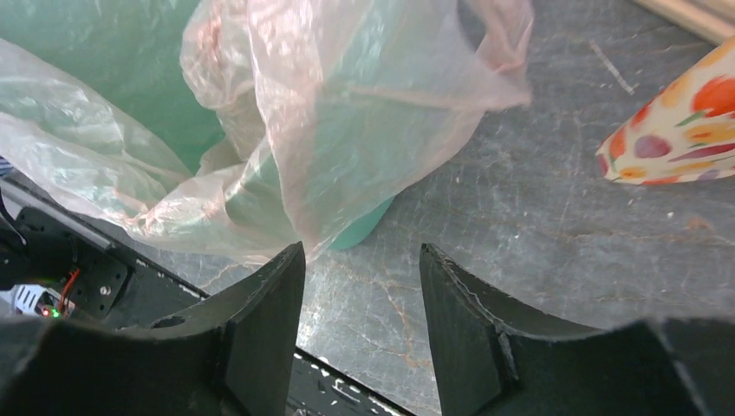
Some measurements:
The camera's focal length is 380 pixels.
Query: Work out how far pixel (592, 181) is from the camera's viewpoint. A rough figure will do. Reply in plain English.
Result: The camera is 36 cm from pixel (592, 181).
Query: The bin located at (113, 52) and pixel (393, 280): distance? A rough figure will do. Reply in plain English.
Result: Straight line: 30 cm.
Query: Depth estimate for pixel (53, 213), please. A rough figure will do. Reply in plain English.
Result: Looks like 49 cm.
Query: What's farther from the viewpoint: pixel (294, 399) or the bin located at (113, 52)? Reply in plain English.
Result: It's pixel (294, 399).
Query: Find the distance between pixel (564, 17) and the camera. A rough figure will do. Reply in plain English.
Result: About 39 cm from the camera.
Query: Estimate the camera's range to pixel (393, 280). A rough figure will do. Reply in plain English.
Result: Somewhere near 38 cm.
Query: From the camera, how far is pixel (605, 86)? A rough figure will do. Reply in plain English.
Result: Somewhere near 37 cm.
